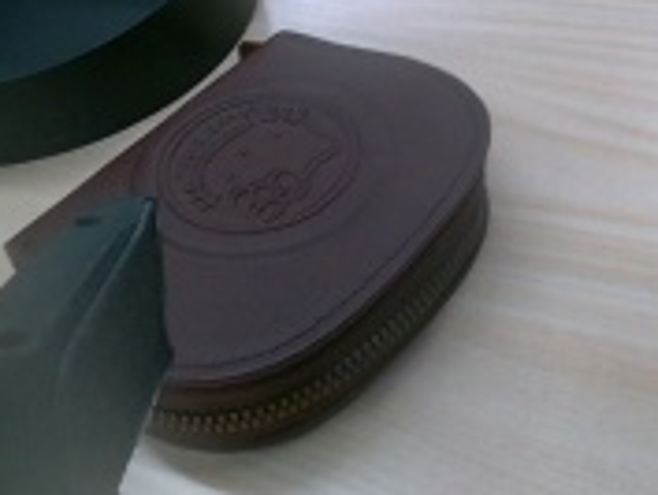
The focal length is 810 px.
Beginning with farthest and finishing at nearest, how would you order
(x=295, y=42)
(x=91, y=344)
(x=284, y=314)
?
(x=295, y=42)
(x=284, y=314)
(x=91, y=344)

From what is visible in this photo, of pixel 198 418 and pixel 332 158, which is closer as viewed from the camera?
pixel 198 418

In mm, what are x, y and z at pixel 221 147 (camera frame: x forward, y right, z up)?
(195, -26, 24)

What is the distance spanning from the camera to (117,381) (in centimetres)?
8.6

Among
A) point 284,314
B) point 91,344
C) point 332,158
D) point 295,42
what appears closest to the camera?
point 91,344

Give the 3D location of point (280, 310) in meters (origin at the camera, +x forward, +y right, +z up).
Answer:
(0.159, -0.009, -0.012)

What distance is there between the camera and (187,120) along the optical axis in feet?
0.668

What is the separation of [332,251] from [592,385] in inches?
2.39

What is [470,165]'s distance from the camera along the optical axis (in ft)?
0.582

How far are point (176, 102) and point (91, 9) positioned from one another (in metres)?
0.070

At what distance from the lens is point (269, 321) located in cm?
15.8

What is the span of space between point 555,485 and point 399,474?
30 millimetres

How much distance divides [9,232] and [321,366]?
11.6 cm

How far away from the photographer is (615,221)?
0.640ft

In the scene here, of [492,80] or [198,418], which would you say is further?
[492,80]

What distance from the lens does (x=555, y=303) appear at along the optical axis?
0.600 feet

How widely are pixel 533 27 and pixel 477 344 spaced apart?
11.8 centimetres

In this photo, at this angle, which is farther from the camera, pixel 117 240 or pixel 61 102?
pixel 61 102

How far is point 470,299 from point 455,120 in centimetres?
4.2

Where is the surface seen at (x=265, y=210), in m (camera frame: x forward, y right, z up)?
(0.179, -0.014, 0.008)

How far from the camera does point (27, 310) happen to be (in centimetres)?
7.6

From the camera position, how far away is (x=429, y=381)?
0.175 metres

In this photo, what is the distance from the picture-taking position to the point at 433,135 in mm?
186
